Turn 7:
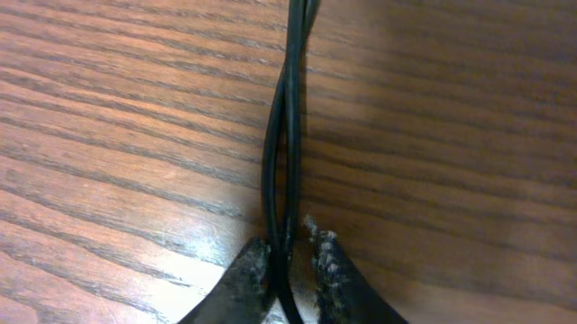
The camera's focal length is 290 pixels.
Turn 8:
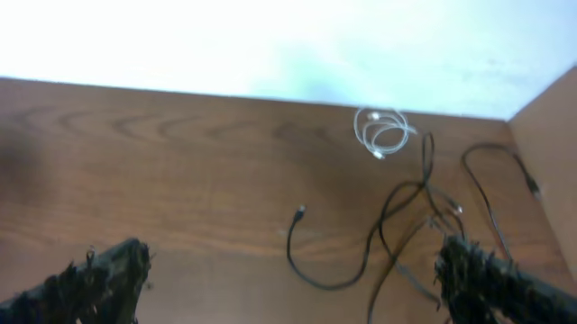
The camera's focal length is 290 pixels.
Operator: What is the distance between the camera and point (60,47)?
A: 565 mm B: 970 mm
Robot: A: 565 mm
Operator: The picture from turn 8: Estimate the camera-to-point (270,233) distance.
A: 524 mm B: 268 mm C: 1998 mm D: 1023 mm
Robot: A: 524 mm
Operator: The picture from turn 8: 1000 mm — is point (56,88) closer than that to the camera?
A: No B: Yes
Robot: B: Yes
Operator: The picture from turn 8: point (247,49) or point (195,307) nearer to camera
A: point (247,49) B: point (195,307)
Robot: B: point (195,307)
